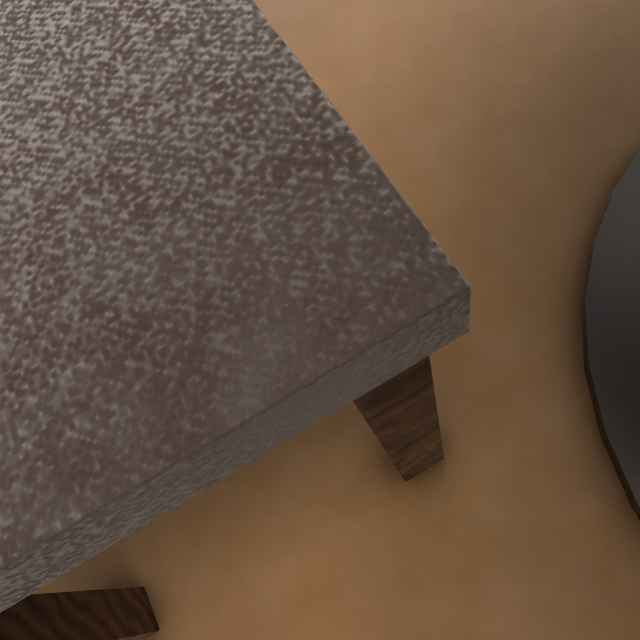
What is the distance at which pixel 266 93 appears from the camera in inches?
11.65

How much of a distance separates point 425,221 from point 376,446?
0.292 meters

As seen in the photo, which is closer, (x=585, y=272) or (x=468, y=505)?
(x=468, y=505)

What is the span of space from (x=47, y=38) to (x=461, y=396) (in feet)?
1.712

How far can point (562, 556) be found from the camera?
0.602 metres

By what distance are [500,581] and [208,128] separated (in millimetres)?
527

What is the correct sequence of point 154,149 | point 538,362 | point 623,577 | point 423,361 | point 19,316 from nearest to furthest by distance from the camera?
point 19,316 → point 154,149 → point 423,361 → point 623,577 → point 538,362

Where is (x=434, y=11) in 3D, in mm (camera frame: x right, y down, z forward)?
(170, -457, 898)

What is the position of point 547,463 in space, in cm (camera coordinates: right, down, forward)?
(23.9, 15.1, 63.7)

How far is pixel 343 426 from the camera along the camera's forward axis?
0.697 metres

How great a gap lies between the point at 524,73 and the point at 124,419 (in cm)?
77.5

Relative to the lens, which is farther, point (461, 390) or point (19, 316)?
point (461, 390)

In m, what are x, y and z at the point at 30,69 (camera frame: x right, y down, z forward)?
(-0.162, -0.140, 0.339)

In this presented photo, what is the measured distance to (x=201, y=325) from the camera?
0.256 metres

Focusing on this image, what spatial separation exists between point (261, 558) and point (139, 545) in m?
0.147

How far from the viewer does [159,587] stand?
67.4cm

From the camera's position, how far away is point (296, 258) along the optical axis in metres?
0.258

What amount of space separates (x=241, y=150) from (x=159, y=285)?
0.075 meters

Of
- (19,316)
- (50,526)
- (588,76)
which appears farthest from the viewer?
(588,76)

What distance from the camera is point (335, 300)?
0.247m

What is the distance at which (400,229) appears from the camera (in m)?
0.253

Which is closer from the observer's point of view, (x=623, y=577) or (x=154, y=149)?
(x=154, y=149)

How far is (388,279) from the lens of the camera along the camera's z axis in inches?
9.67
